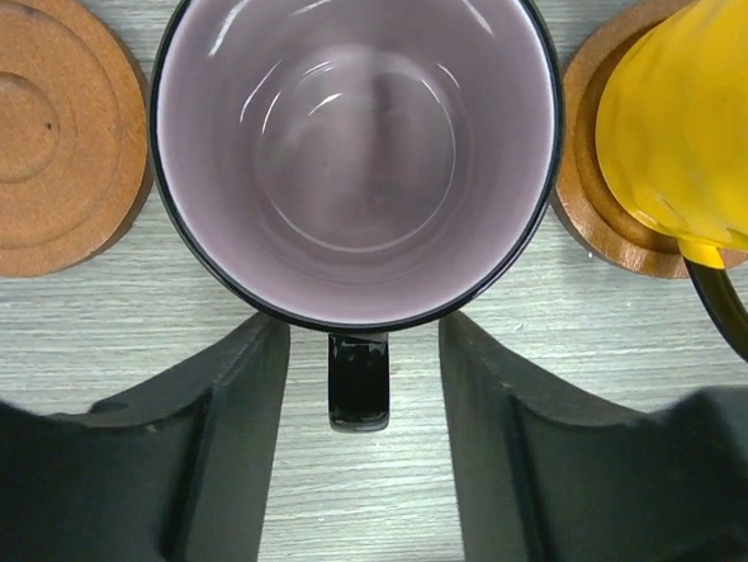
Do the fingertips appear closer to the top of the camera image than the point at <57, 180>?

No

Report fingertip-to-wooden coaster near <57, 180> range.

129 mm

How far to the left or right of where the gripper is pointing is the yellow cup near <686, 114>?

Right: 85 mm

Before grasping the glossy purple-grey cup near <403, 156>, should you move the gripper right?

Yes

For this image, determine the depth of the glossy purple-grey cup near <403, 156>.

178 mm

